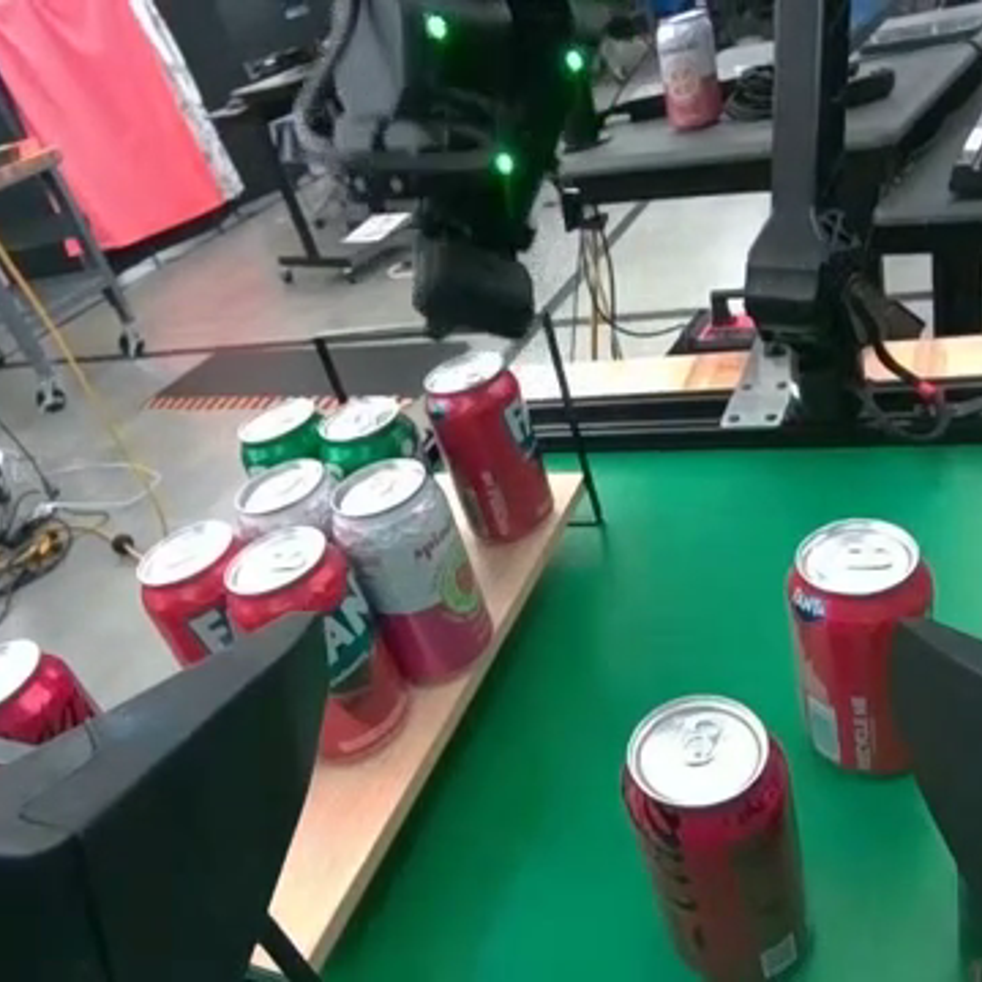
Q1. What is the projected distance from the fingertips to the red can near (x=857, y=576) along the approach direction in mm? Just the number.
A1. 265

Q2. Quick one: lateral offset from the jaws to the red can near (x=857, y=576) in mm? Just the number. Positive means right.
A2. 137

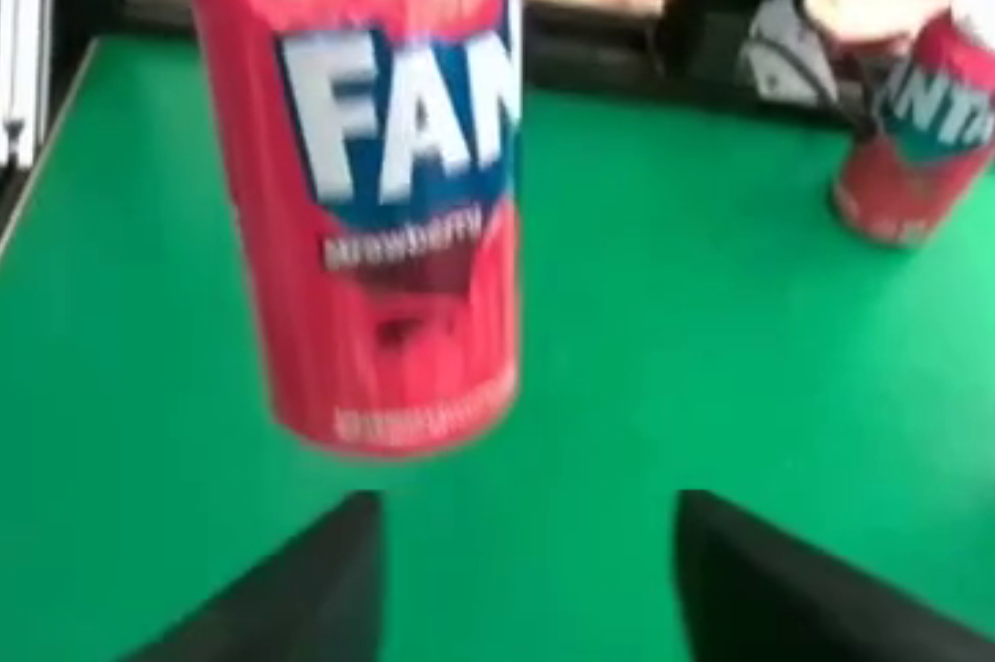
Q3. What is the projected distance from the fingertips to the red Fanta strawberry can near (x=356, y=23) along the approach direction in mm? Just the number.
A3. 66

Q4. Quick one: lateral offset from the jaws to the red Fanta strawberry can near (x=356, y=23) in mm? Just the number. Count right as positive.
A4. -29

